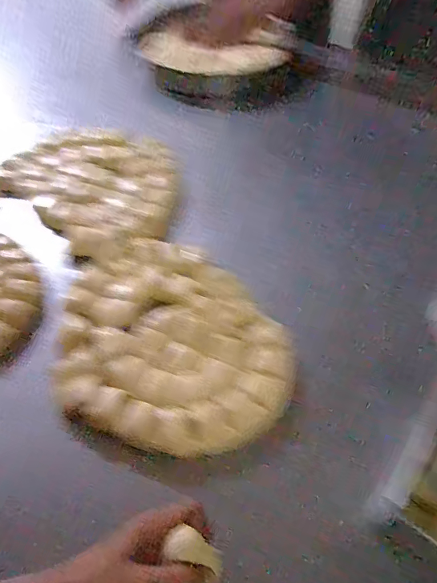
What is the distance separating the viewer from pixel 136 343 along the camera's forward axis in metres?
0.513

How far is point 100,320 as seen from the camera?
530 mm

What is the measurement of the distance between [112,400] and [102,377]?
0.036 m

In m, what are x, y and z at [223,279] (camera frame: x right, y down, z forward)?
(0.005, -0.012, 0.577)

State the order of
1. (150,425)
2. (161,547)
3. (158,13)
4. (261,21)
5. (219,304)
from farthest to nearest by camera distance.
(158,13) → (261,21) → (219,304) → (150,425) → (161,547)

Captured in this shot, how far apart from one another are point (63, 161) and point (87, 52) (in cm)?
97.3

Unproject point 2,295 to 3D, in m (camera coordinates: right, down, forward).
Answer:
(-0.280, 0.006, 0.544)

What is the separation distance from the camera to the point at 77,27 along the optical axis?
4.816 ft

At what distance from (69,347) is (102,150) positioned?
1.257 feet

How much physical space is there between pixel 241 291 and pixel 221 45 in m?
0.769

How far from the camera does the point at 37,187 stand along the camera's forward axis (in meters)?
0.728

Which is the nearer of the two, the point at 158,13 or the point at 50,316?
the point at 50,316

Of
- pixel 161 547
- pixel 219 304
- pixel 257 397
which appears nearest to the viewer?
pixel 161 547

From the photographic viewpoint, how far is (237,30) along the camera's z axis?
43.89 inches

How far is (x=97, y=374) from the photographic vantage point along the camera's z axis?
1.590 feet

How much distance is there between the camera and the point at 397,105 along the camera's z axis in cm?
99.6

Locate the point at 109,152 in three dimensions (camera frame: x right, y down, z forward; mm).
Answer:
(-183, -225, 746)

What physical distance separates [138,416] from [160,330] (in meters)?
0.117

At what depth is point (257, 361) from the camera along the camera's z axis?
19.87 inches

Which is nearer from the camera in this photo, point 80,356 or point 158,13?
point 80,356

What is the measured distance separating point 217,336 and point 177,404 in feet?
0.330

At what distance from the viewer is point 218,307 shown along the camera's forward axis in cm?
55.0

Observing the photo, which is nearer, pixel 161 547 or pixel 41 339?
pixel 161 547
